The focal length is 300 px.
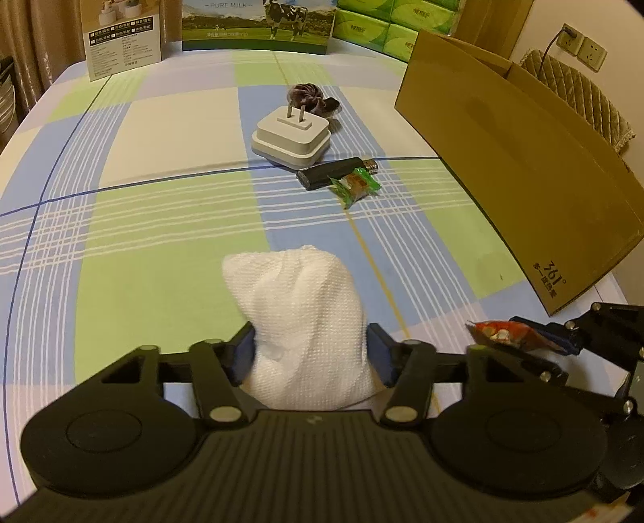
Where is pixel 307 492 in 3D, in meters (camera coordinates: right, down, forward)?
(-0.001, 0.041, 0.040)

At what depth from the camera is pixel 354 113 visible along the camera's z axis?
34.5cm

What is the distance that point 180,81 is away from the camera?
339 millimetres

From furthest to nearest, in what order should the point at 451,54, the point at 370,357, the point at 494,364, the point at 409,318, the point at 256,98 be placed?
the point at 256,98 > the point at 451,54 > the point at 409,318 > the point at 370,357 > the point at 494,364

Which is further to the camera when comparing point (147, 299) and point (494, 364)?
point (147, 299)

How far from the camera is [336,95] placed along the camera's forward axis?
367 millimetres

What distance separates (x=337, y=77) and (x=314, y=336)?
16.70 inches

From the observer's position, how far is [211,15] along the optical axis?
0.37 meters

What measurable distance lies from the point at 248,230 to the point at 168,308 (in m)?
0.08

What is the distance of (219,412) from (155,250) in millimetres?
164

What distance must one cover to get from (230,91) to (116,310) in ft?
0.99

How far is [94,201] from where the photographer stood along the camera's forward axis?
0.21 metres

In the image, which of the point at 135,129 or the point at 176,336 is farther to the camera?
the point at 135,129

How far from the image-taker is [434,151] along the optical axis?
328 mm

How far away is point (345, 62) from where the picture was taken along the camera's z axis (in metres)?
0.46

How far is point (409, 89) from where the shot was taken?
0.33 meters

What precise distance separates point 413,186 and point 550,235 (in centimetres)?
14.2

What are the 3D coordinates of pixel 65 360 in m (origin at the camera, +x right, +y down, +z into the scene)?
(-0.157, 0.066, 0.132)

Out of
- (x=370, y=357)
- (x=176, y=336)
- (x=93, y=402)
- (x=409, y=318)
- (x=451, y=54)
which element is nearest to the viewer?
(x=93, y=402)

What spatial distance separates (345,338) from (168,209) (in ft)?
0.56

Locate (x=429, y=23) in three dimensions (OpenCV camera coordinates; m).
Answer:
(0.231, -0.467, 0.435)

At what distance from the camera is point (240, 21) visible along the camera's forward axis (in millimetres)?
388

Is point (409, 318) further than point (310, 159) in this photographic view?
No
